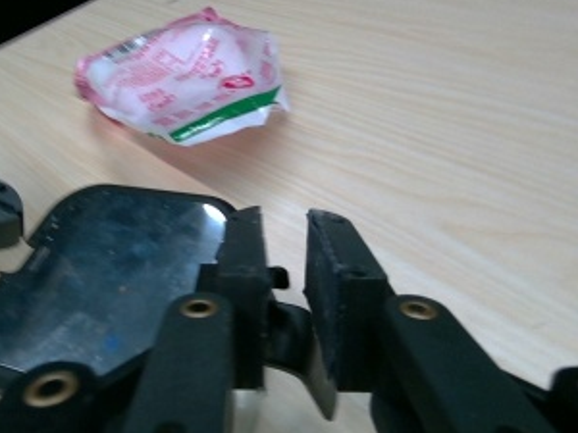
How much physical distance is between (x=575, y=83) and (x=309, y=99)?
181 mm

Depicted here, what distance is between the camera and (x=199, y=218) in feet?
0.45

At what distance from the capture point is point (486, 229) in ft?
0.76

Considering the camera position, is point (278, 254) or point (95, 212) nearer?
point (95, 212)

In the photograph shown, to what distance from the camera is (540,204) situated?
239 mm

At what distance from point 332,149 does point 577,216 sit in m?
0.14

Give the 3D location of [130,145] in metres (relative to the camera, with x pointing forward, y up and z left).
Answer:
(0.301, 0.053, 0.118)

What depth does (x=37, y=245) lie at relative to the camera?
12.9 centimetres

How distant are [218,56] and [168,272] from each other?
0.22 m

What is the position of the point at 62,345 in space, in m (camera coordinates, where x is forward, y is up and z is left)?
(0.112, -0.037, 0.064)

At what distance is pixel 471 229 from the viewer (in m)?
0.23

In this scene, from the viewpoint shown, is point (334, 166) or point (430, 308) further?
point (334, 166)

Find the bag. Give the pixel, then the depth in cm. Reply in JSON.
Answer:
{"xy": [182, 74], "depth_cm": 29.6}

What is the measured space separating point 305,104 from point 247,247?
247mm

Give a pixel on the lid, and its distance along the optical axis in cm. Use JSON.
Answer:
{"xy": [101, 276], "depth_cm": 12.6}

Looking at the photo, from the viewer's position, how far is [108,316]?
0.12m

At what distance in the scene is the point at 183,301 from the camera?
0.07 meters

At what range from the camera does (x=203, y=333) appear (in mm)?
62
